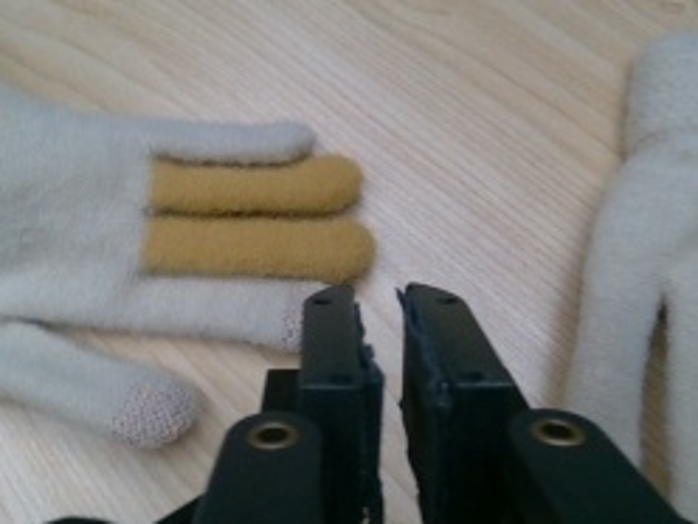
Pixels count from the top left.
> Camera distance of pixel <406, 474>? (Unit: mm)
Roughly 156 mm
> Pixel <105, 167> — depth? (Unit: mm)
Roughly 186 mm
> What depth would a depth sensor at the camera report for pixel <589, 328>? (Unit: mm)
Roughly 171 mm
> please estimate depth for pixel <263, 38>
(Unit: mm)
Roughly 231 mm
